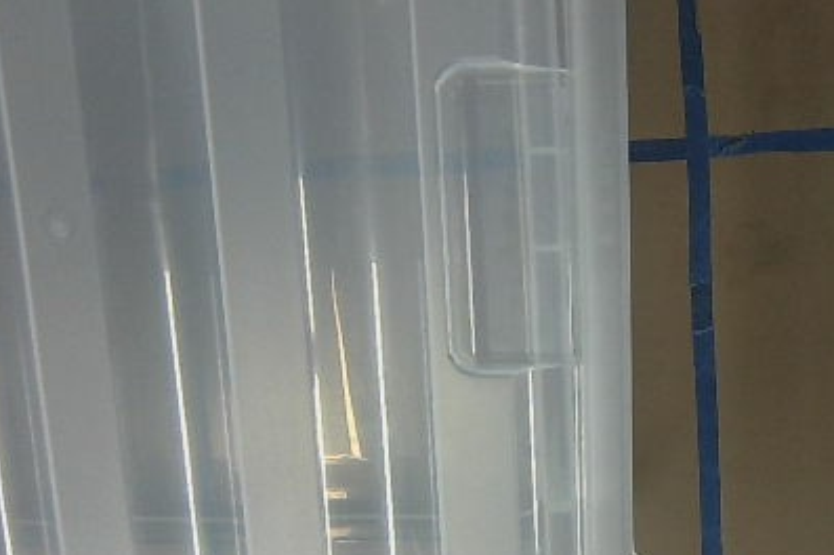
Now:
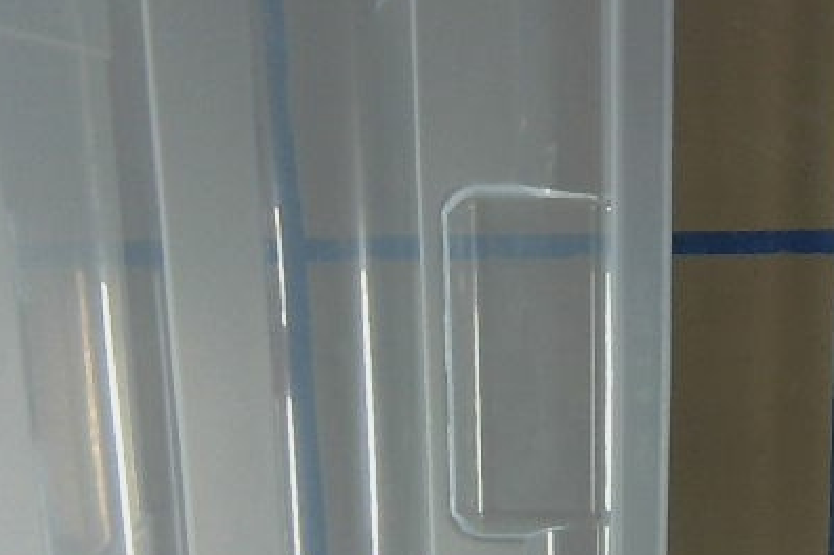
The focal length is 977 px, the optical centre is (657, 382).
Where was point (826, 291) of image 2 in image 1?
out of view
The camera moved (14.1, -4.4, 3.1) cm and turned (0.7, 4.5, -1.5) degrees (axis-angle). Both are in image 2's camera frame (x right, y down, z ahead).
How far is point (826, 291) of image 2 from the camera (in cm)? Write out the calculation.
Match in image 1: out of view, so can't triangulate
Depth by eye ≈ 42.5 cm
